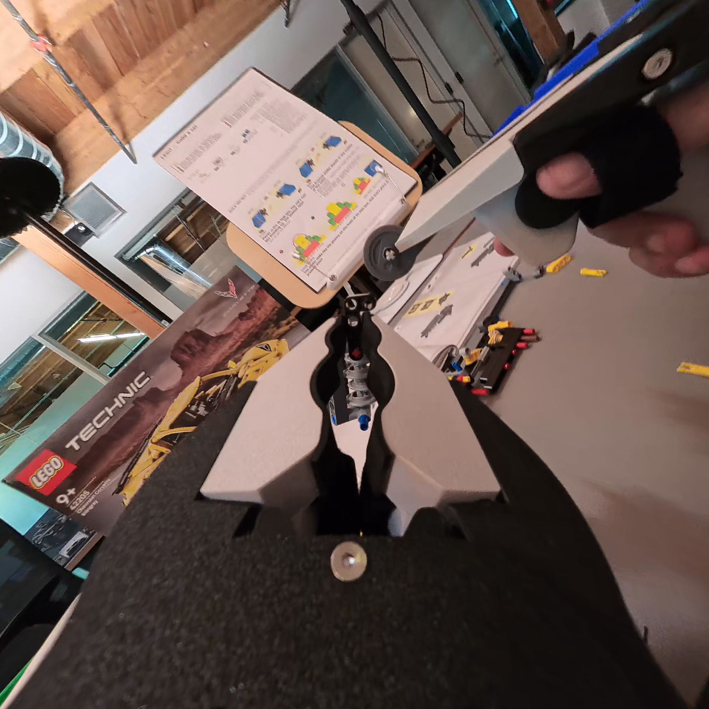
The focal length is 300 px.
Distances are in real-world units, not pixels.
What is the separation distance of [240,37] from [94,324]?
3.739 metres

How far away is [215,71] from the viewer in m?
3.308

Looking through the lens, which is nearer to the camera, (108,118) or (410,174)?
(410,174)

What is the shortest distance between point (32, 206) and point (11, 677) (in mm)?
1668

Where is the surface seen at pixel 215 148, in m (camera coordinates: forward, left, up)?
(0.583, 0.273, 0.403)

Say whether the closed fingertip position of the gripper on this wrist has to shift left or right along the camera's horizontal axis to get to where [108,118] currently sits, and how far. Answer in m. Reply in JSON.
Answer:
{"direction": "left", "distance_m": 2.527}

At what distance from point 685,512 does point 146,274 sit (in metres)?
4.470

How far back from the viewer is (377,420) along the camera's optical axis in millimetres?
81

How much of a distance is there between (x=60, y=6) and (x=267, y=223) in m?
3.062

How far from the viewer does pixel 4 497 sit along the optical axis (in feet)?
10.472

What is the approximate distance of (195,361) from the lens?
0.432 metres

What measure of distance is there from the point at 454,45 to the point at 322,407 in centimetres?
605.3

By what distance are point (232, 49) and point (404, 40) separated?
225.2 cm

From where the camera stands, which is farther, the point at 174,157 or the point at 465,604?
the point at 174,157

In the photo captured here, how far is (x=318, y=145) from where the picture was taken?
0.571 metres

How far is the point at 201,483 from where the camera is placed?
6.6 cm

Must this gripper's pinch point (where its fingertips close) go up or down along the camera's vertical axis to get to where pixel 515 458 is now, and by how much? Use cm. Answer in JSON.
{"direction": "down", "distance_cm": 3.9}

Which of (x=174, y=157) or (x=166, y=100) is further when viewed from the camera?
(x=166, y=100)

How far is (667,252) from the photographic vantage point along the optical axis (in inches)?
5.17

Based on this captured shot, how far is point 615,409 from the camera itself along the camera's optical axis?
0.561ft

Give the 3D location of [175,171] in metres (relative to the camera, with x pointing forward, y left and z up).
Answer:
(0.576, 0.346, 0.354)

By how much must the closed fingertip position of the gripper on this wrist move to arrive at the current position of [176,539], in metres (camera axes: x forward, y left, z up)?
(-0.097, 0.034, -0.049)

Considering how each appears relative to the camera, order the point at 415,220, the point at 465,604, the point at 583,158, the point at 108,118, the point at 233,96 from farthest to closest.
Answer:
the point at 108,118 > the point at 233,96 > the point at 415,220 > the point at 583,158 > the point at 465,604

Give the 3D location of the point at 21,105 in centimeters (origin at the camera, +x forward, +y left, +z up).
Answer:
(251.8, 281.8, 210.8)

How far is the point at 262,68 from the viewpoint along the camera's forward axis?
11.371 ft

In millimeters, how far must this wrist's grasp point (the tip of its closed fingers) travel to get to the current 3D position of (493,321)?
212

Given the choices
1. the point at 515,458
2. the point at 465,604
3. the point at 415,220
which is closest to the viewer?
the point at 465,604
